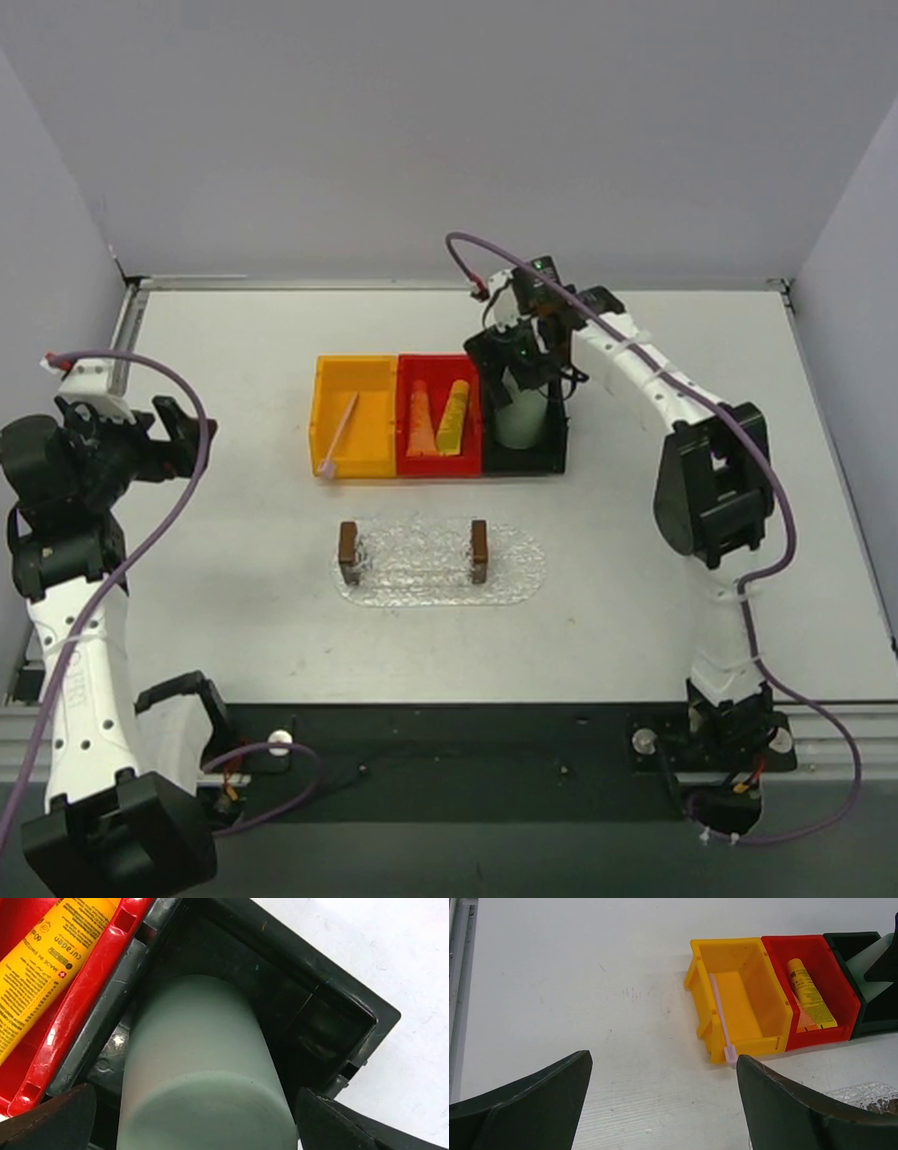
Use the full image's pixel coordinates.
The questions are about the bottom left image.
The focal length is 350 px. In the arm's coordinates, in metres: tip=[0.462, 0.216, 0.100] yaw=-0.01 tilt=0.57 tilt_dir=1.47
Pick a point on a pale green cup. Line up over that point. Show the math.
Pale green cup: at (203, 1131)
Going straight down, the gripper lands at: (194, 1093)
Offset right in the image ≈ 0.001 m
Offset up in the image ≈ 0.005 m (as if seen from straight overhead; perspective puts the point's pixel below the landing spot)
Image right, in the arm's axes = (cos(yaw), sin(yaw)) = (cos(-0.01), sin(-0.01)) = (1.000, -0.010)
Image up, in the arm's axes = (-sin(yaw), cos(yaw)) = (0.010, 1.000)
Move = offset right × image right + offset up × image up = 0.001 × (1.000, -0.010) + 0.005 × (0.010, 1.000) = (0.001, 0.005) m
Target = tip + move = (0.462, 0.216) + (0.001, 0.005) = (0.463, 0.221) m
Length of the move = √(0.001² + 0.005²) = 0.005 m
Already lined up (within 0.02 m)? 0.005 < 0.02, so yes
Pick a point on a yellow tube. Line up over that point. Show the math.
Yellow tube: at (36, 982)
Going straight down, the gripper lands at: (194, 1093)
Offset right in the image ≈ -0.080 m
Offset up in the image ≈ 0.042 m
Image right, in the arm's axes = (cos(yaw), sin(yaw)) = (cos(-0.01), sin(-0.01)) = (1.000, -0.010)
Image up, in the arm's axes = (-sin(yaw), cos(yaw)) = (0.010, 1.000)
Move = offset right × image right + offset up × image up = -0.080 × (1.000, -0.010) + 0.042 × (0.010, 1.000) = (-0.080, 0.043) m
Target = tip + move = (0.462, 0.216) + (-0.080, 0.043) = (0.382, 0.259) m
Length of the move = √((-0.080)² + 0.043²) = 0.091 m
Already lined up (within 0.02 m)? 0.091 ≥ 0.02, so no
